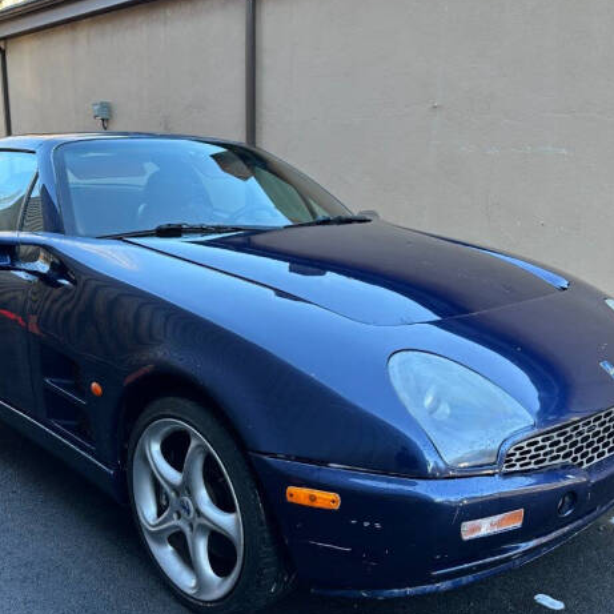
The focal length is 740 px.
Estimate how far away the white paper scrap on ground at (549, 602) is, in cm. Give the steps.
Edge pixels: (533, 596), (564, 609)
Actual size ≈ 11.0 cm
Size in the image = √((564 − 533)² + (609 − 596)²) = 34 px
Distance from the camera = focal length × actual size ÷ size in the image = 740 × 11.0 ÷ 34 = 239.4 cm
